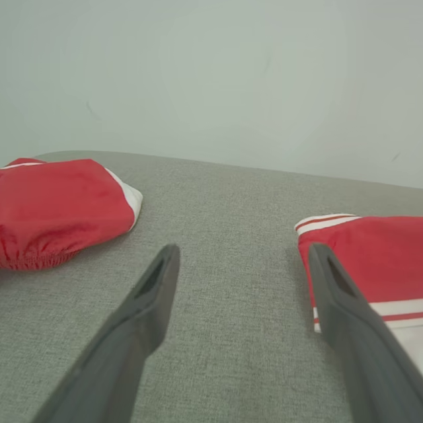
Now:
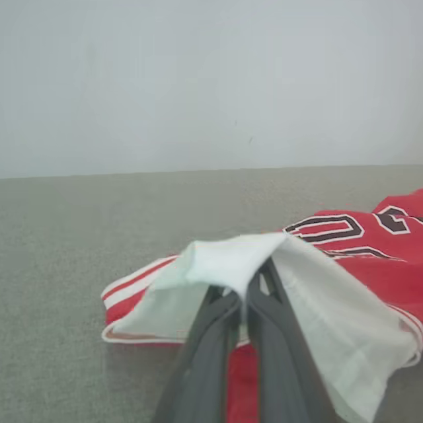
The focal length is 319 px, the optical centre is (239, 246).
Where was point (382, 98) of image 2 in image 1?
out of view
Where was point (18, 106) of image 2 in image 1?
[198, 99]
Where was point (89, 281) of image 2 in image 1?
[251, 253]
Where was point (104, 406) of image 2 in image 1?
[260, 361]
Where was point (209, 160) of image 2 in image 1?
[353, 170]
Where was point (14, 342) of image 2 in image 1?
[191, 287]
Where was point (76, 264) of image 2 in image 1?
[241, 236]
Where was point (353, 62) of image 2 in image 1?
out of view
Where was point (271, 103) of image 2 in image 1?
out of view
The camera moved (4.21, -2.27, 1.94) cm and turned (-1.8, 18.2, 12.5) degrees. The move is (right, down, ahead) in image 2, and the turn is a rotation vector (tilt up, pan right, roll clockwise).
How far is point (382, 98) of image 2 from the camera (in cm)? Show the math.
Same point in image 1: out of view, so can't triangulate
Depth by eye ~ 68.4 cm
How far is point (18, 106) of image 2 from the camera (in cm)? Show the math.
Same point in image 1: (198, 99)
Lens distortion: too large to triangulate
Depth by eye ~ 49.2 cm
